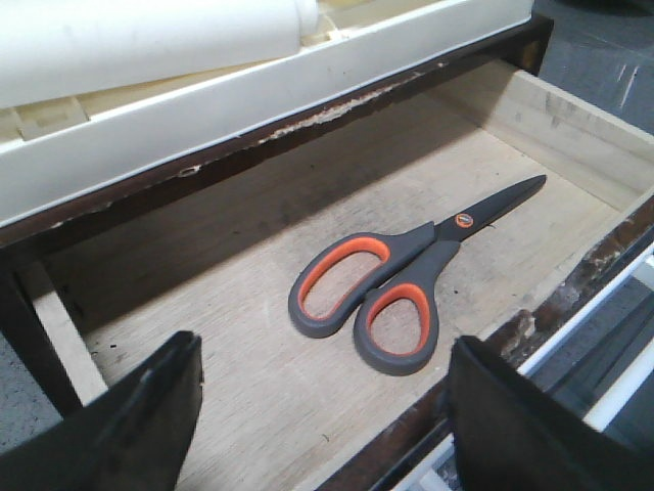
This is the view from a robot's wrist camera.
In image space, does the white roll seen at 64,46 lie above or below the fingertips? above
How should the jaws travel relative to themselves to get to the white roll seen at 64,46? 80mm left, 68mm up, 70mm forward
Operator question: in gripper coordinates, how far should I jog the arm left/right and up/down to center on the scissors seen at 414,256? 51mm right, 43mm down
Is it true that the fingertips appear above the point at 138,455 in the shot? yes
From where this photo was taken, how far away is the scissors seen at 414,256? 282mm
